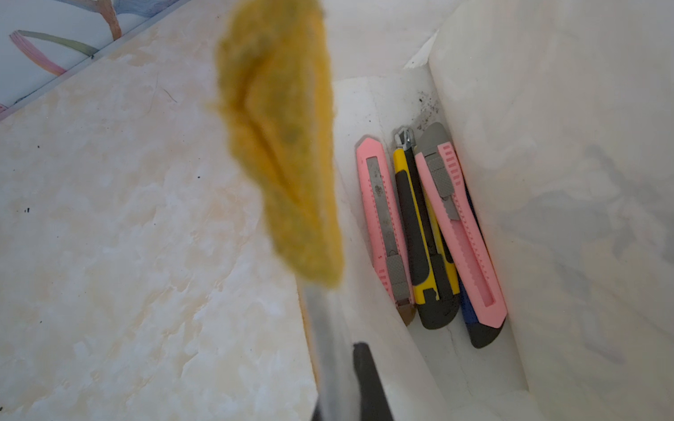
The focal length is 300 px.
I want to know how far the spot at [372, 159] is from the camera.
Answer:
0.263m
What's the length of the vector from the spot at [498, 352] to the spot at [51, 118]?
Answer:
0.473m
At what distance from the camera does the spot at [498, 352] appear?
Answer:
0.255m
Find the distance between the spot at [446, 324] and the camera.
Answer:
0.251m
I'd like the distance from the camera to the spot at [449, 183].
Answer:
0.238m
